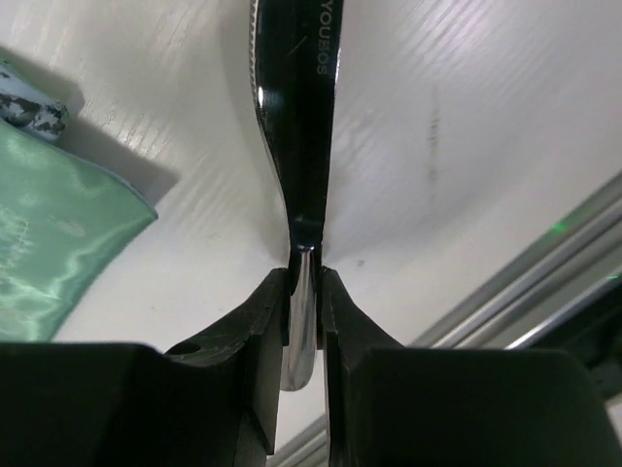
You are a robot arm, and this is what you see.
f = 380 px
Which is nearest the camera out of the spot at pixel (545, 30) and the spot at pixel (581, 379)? Out of the spot at pixel (545, 30) and the spot at pixel (581, 379), closest to the camera is the spot at pixel (581, 379).
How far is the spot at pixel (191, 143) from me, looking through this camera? The scene depth at the spot at pixel (191, 143) is 123mm.
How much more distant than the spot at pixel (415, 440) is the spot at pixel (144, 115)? The camera's distance to the spot at pixel (144, 115) is greater than its distance to the spot at pixel (415, 440) by 87mm.
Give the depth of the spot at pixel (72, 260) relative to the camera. From the lens, the spot at pixel (72, 260) is about 134mm away.
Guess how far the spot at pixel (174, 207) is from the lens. The spot at pixel (174, 207) is at a depth of 135mm.
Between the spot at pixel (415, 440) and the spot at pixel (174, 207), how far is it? Taking depth into account, the spot at pixel (174, 207) and the spot at pixel (415, 440) are 124mm apart.
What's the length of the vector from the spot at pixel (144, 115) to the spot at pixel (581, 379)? Measured point to point, the spot at pixel (144, 115) and the spot at pixel (581, 379) are 123mm apart.
